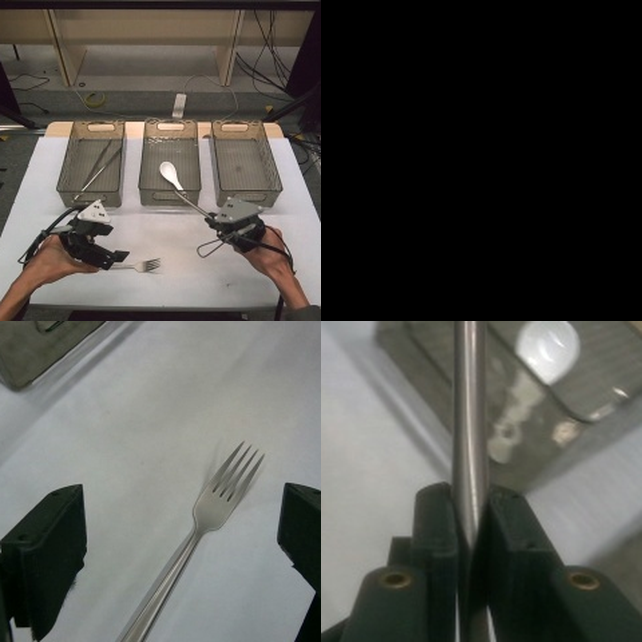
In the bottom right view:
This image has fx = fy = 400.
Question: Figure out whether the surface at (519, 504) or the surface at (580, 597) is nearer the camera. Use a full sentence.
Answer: The nearer to the camera, of the surface at (580, 597) and the surface at (519, 504), is the surface at (580, 597).

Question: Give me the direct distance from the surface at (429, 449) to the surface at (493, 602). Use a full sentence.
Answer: The actual distance between the surface at (429, 449) and the surface at (493, 602) is close to 6.4 inches.

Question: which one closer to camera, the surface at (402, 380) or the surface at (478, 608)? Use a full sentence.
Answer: When the surface at (402, 380) and the surface at (478, 608) are compared by distance to the camera, the closer is the surface at (478, 608).

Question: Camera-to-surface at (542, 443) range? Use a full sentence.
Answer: The range from the camera to the surface at (542, 443) is 7.6 inches.

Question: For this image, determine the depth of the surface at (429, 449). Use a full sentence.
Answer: The depth at the surface at (429, 449) is 9.2 inches.

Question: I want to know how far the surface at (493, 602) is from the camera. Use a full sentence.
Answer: The surface at (493, 602) sits 3.2 inches from the camera.

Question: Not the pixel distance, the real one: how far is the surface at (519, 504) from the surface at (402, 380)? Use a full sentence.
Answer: The vector from the surface at (519, 504) to the surface at (402, 380) has a length of 7.4 inches.

